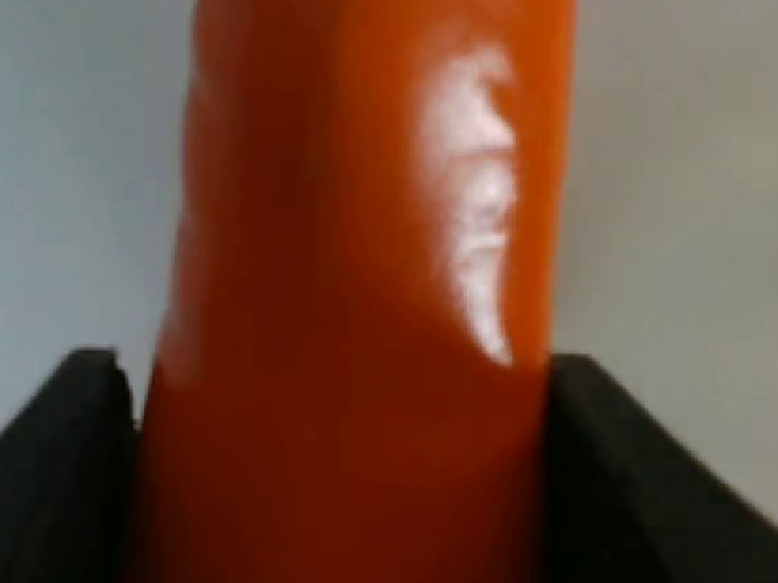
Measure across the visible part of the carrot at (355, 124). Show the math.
True span ≈ 3.0 cm
Opposite edges: (186, 114), (565, 138)
Apparent span = √((565 - 186)² + (138 - 114)²) = 380 px
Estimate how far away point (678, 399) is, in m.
0.135
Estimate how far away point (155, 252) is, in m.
0.136
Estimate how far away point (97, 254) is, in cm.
13.7
